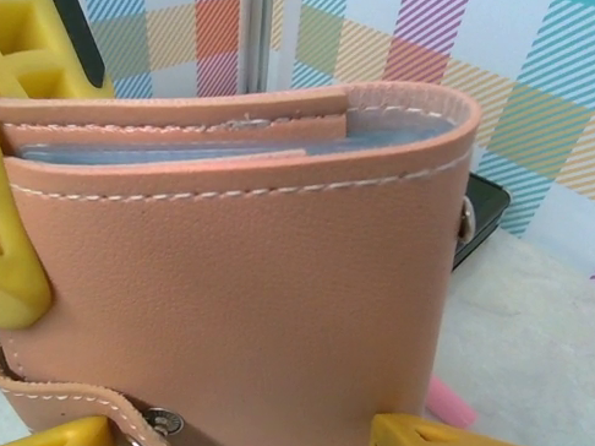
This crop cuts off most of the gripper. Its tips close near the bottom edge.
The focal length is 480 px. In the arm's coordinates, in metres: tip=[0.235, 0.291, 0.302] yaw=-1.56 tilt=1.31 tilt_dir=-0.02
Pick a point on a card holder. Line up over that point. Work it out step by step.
Card holder: at (250, 288)
Spot straight below the gripper: (245, 441)
Gap right in the picture ≈ -0.003 m
Gap up in the picture ≈ 0.004 m
Picture right, in the arm's axes = (cos(yaw), sin(yaw)) = (cos(-1.56), sin(-1.56)) = (0.011, -1.000)
Picture up, in the arm's axes = (-sin(yaw), cos(yaw)) = (1.000, 0.011)
Move = gap right * picture right + gap up * picture up = -0.003 * (0.011, -1.000) + 0.004 * (1.000, 0.011) = (0.004, 0.003) m
Target = tip + move = (0.235, 0.291) + (0.004, 0.003) = (0.239, 0.294) m
Distance to move = sqrt(0.004^2 + 0.003^2) = 0.005 m
Lined up before the move (within 0.02 m)? 0.005 < 0.02, so yes
